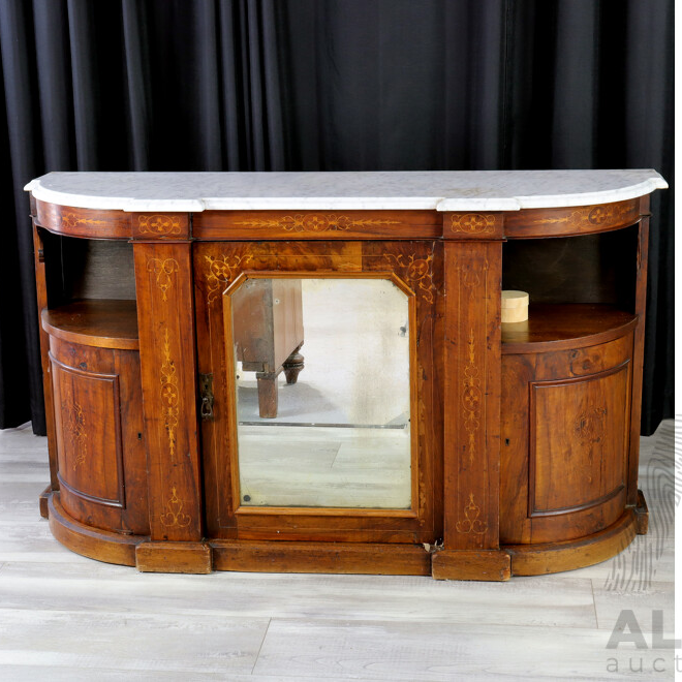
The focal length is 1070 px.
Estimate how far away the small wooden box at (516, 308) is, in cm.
282.2
